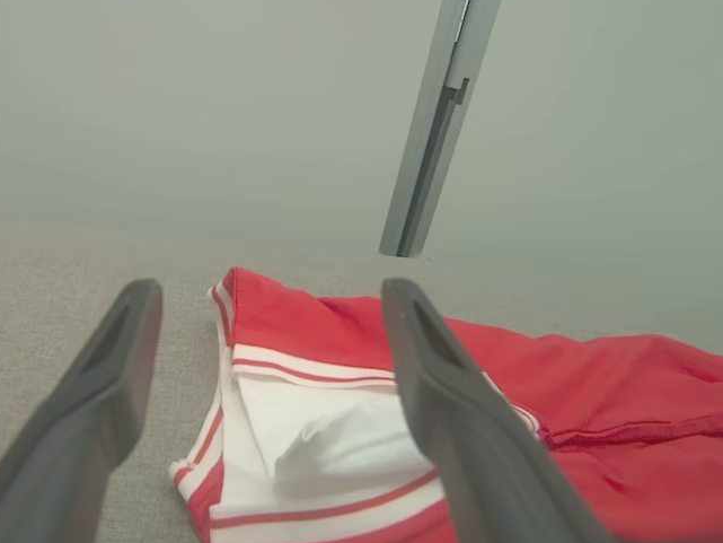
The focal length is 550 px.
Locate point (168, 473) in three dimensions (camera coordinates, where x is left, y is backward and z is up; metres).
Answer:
(0.085, -0.238, -0.090)

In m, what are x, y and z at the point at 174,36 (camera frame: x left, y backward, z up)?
(0.223, -0.631, 0.282)

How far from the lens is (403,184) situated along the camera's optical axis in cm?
78.8

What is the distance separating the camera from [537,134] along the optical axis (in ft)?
2.59

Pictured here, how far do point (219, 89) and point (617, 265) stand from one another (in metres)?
0.65

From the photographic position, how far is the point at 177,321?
1.096ft

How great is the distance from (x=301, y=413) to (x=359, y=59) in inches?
21.24

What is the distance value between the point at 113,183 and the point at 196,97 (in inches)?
6.37

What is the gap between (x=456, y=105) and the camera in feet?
2.47

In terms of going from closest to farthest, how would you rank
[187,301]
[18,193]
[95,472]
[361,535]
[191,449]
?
[95,472]
[361,535]
[191,449]
[187,301]
[18,193]

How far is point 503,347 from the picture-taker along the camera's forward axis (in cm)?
34.0

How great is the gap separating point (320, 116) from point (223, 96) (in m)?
0.13

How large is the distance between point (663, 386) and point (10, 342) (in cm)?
37.9

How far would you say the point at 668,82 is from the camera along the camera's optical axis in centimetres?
78.6

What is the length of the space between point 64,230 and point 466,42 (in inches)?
21.23

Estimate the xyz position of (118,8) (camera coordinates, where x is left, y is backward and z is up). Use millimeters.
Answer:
(282, -604, 309)

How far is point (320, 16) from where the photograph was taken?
2.160 feet

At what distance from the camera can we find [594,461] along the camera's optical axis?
288 mm

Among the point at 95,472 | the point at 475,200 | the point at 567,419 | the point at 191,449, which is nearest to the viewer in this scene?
the point at 95,472

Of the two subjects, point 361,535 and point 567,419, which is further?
point 567,419

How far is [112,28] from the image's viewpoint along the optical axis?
0.61m

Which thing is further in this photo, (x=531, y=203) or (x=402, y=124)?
(x=531, y=203)

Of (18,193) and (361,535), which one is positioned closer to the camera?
(361,535)
